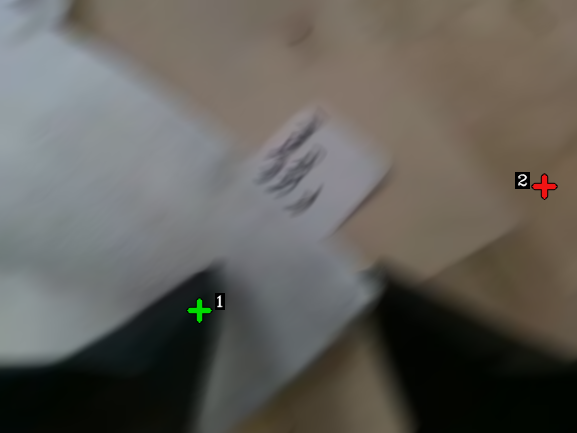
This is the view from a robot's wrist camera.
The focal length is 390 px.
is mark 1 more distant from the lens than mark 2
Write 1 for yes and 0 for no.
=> 0
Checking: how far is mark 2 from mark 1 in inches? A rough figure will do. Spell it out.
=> four inches
